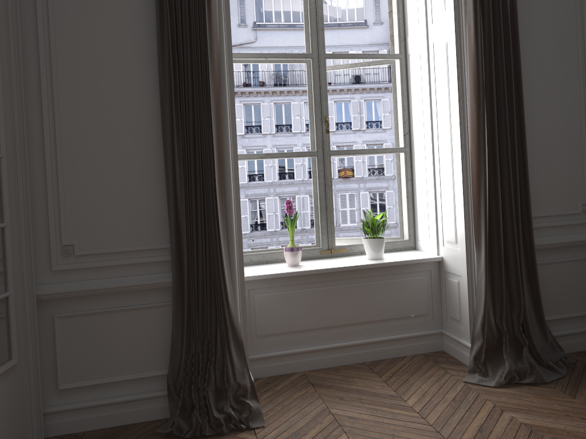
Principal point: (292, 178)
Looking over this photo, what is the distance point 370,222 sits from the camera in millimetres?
3639

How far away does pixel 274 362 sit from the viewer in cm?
339

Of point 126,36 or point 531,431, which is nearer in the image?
point 531,431

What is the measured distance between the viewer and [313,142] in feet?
12.9

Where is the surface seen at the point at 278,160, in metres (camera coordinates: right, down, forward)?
(-0.19, -0.24, 6.68)

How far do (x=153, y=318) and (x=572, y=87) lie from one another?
10.4ft

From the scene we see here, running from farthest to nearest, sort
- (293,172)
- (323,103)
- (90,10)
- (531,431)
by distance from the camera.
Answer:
1. (293,172)
2. (323,103)
3. (90,10)
4. (531,431)

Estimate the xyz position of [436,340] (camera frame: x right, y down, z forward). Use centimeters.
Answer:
(104, 118, 367)

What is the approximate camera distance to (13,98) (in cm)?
255

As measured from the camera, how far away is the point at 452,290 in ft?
11.6

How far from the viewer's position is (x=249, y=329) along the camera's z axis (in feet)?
11.0

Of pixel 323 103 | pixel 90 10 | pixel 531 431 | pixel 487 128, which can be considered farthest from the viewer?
pixel 323 103

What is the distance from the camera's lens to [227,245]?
294 cm

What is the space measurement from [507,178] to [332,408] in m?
1.78

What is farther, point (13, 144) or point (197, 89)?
point (197, 89)

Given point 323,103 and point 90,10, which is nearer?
point 90,10

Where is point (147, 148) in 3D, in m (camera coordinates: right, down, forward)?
(-0.82, -0.17, 2.87)

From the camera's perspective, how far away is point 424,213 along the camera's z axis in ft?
12.6

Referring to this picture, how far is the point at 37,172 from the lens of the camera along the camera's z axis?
273 centimetres

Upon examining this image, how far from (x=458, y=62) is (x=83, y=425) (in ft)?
10.3

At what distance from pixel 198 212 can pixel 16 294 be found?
0.99 meters

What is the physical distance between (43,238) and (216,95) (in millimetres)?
1219

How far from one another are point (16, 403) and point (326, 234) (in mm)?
2197
